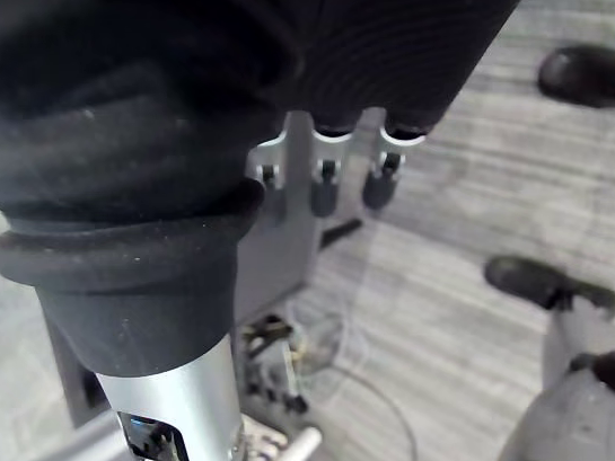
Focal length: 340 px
Q1. Pixel (463, 5) and pixel (278, 445): which one is nearer to the camera?
A1. pixel (463, 5)

Q2. How far off is pixel (603, 430) from whoever took this picture? In m, please. Just the number.
A2. 0.229

Q3. is pixel (413, 55) nearer to camera compared to pixel (553, 458)
(yes/no)
A3. Yes.

Q4. What's the length of the vector from pixel (603, 430) to pixel (553, 458)? In m, please. Just the number.
A4. 0.052

